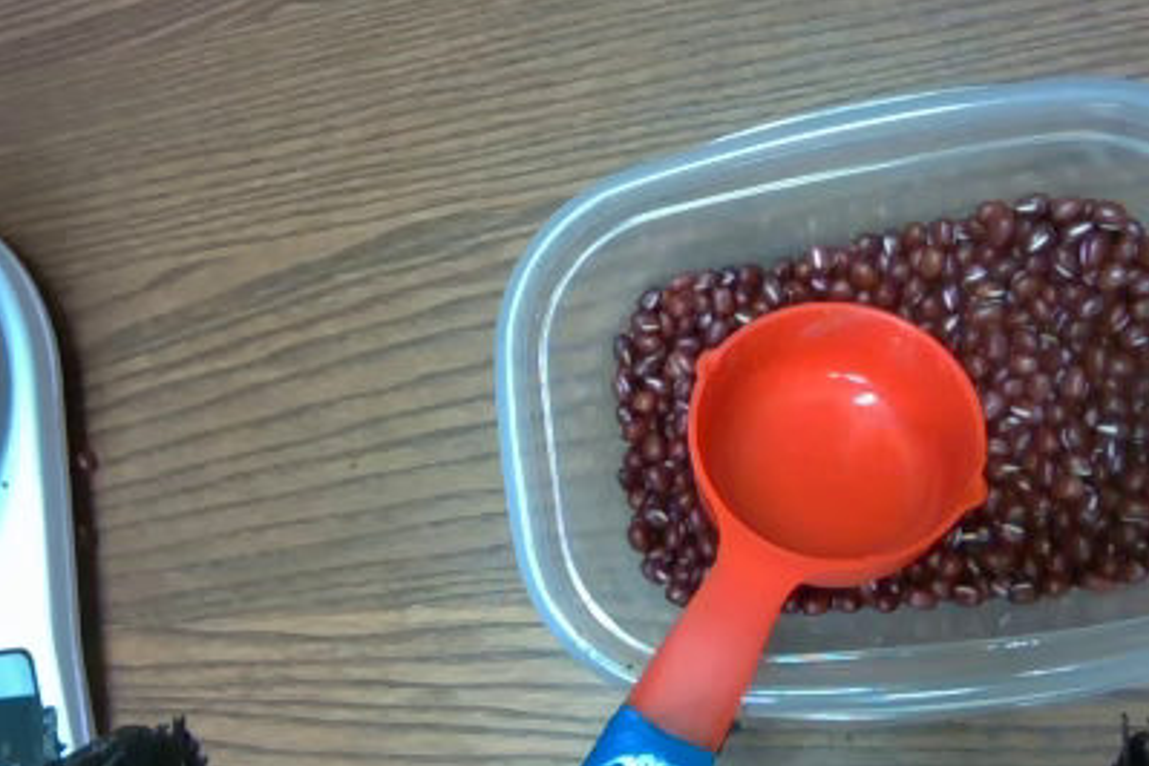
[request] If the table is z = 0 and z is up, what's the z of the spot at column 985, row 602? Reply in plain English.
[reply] It's 4 cm up.
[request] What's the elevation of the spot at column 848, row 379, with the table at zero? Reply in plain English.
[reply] It's 4 cm up.
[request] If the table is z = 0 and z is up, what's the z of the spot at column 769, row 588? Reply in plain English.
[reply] Its height is 7 cm.
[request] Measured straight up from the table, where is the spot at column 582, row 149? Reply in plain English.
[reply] It's 0 cm up.
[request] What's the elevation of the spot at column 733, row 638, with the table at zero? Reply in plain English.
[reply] Its height is 7 cm.
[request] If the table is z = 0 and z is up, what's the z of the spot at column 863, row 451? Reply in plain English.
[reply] Its height is 4 cm.
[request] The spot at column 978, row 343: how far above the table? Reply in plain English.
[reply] It's 3 cm up.
